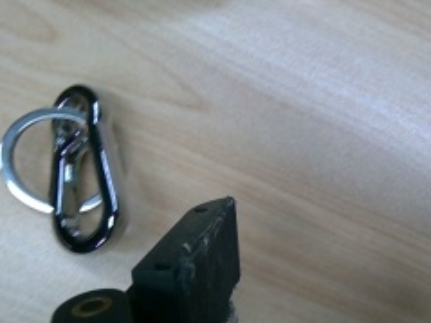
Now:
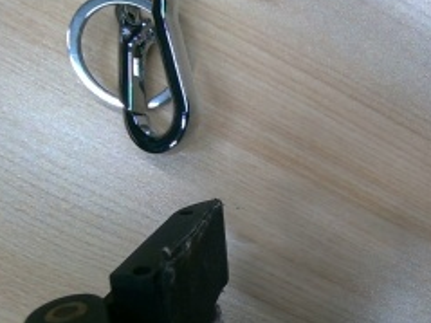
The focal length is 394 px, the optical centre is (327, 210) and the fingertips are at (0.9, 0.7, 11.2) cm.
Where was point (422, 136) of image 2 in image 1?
[354, 220]
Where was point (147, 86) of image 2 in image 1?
[80, 190]
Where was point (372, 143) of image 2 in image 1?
[306, 231]
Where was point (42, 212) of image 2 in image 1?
out of view
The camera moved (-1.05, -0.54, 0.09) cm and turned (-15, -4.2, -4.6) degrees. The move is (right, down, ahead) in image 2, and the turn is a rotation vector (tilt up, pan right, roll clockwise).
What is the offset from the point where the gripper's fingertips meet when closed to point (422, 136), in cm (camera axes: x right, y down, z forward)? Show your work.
Same point in image 1: (354, 220)
Lens distortion: small
With the camera's turn undone = (354, 220) rotated by (15, 4.2, 4.6) degrees = (388, 118)
Shift in x = 388 - 422 = -34 px
Pixels from centre = 388 - 327 = 61 px
Depth = (focal length * move right - pixels from centre * move ahead) / shift = (394 * (-1.05) - 61 * 0.09) / (-34) = (-413.7 - 5.49) / (-34) = -419.19 / (-34) = 12.3 cm
Right of the camera = (x - centre x) * depth / focal length = (422 - 327) * 12.3 / 394 = 3.0 cm
Down from the camera = (y - centre y) * depth / focal length = (136 - 210) * 12.3 / 394 = -2.3 cm
Offset = (right, down, depth) - fingertips = (3.0, -2.3, 12.3) - (0.9, 0.7, 11.2) = (2.1, -3.0, 1.1) cm
Between the fingers? no
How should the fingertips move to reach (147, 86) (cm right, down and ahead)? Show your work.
Same point in image 1: (80, 190)
Lens distortion: small
With the camera's turn undone = (80, 190) rotated by (15, 4.2, 4.6) degrees = (113, 67)
Shift in x = 113 - 147 = -34 px
Pixels from centre = 113 - 327 = -214 px
Depth = (focal length * move right - pixels from centre * move ahead) / shift = (394 * (-1.05) - (-214) * 0.09) / (-34) = (-413.7 - (-19.26)) / (-34) = -394.44 / (-34) = 11.6 cm
Right of the camera = (x - centre x) * depth / focal length = (147 - 327) * 11.6 / 394 = -5.3 cm
Down from the camera = (y - centre y) * depth / focal length = (86 - 210) * 11.6 / 394 = -3.7 cm
Offset = (right, down, depth) - fingertips = (-5.3, -3.7, 11.6) - (0.9, 0.7, 11.2) = (-6.2, -4.4, 0.4) cm
Between the fingers? no
